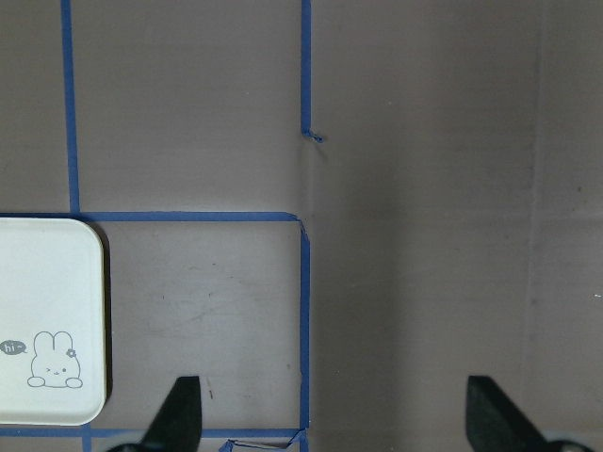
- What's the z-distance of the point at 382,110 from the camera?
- ~44.9 cm
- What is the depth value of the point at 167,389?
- ~47.7 cm
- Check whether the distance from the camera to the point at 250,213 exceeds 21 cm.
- yep
